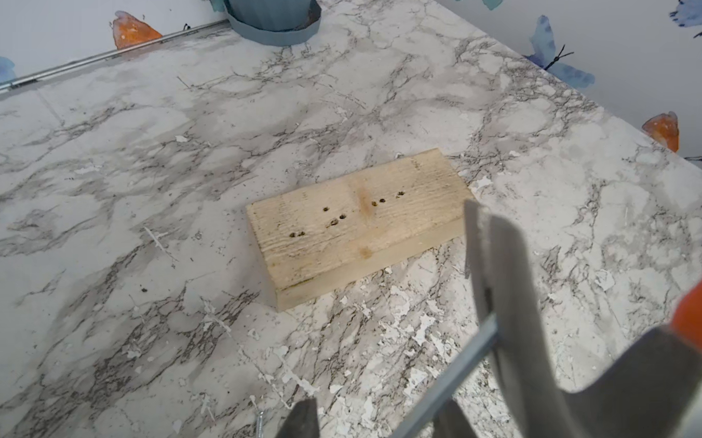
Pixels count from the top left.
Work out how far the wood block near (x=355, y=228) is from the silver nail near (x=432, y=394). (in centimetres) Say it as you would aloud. Twenty-one centimetres.
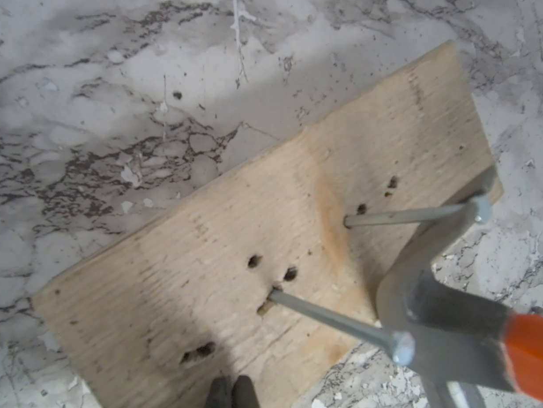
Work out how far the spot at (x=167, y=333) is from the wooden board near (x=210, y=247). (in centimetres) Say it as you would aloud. Three centimetres.
